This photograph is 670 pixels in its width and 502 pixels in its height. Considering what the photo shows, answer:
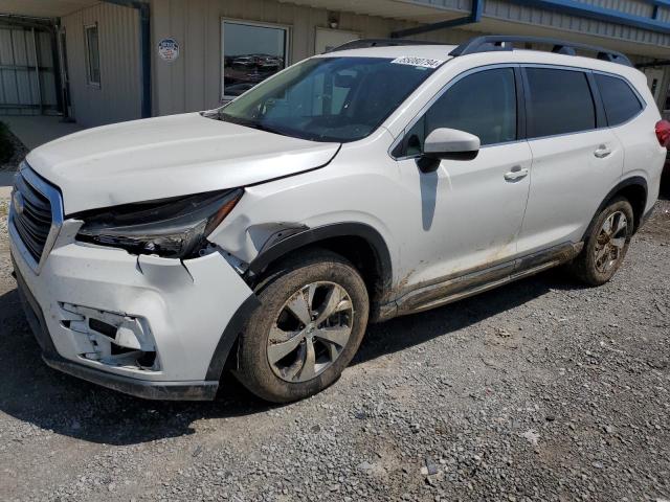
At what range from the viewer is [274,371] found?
112 inches

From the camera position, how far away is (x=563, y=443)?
2875 millimetres

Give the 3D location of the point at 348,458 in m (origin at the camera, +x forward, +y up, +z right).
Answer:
(2.67, -0.96, 0.06)

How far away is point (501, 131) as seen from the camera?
369cm

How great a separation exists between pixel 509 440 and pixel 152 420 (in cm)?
177

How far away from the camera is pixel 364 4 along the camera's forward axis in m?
9.59

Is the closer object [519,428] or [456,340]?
[519,428]

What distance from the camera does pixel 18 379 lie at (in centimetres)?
312

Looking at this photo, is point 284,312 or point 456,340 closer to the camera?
point 284,312

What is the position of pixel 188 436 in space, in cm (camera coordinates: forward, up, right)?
(277, -89, -70)

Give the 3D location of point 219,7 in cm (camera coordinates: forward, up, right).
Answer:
(905, 380, -181)

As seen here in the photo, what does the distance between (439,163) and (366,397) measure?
135 cm

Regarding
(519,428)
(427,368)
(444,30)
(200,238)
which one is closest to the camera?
(200,238)

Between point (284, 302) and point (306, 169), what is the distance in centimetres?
64

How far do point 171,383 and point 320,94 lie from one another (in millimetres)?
2136

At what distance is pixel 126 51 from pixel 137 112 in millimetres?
1107

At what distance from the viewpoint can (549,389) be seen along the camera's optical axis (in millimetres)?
3369

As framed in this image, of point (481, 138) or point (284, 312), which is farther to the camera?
point (481, 138)

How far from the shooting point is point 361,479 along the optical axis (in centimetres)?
254

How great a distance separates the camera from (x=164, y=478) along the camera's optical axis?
2477 mm

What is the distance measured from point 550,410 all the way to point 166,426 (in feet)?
6.62

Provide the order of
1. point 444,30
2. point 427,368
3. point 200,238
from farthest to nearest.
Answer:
point 444,30, point 427,368, point 200,238

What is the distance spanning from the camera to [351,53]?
159 inches
